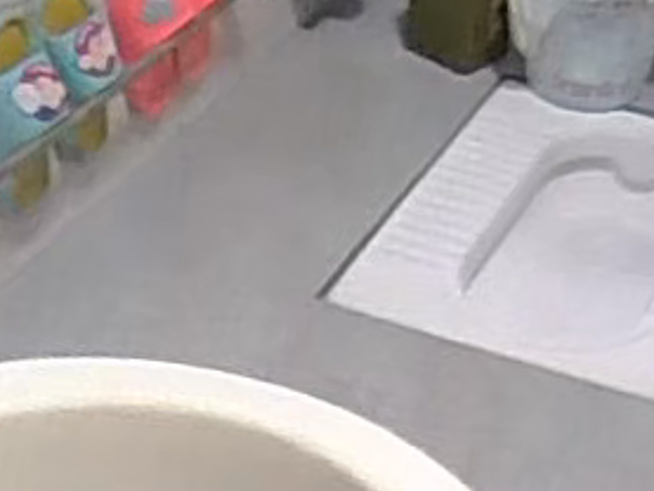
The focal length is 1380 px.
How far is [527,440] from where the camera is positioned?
4.281 feet

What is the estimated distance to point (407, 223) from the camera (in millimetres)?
1625

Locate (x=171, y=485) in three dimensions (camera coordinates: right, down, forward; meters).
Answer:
(-0.112, 0.175, 1.014)

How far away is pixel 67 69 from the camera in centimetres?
136.2

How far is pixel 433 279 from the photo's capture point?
5.072 ft

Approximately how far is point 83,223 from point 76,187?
4.1 centimetres

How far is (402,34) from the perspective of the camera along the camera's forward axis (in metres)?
1.946

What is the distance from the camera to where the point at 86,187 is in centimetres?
149.9

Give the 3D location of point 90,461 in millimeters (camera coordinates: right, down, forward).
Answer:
(-166, 154, 998)

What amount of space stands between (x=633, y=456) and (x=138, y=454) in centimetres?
51.7

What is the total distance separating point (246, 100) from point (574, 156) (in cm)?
42.0

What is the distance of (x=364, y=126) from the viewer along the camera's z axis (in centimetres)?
182.8

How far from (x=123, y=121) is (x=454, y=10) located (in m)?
0.499

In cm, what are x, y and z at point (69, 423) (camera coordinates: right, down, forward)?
(-17.8, 12.5, 98.6)

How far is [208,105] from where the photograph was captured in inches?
66.32

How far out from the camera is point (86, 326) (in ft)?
4.659
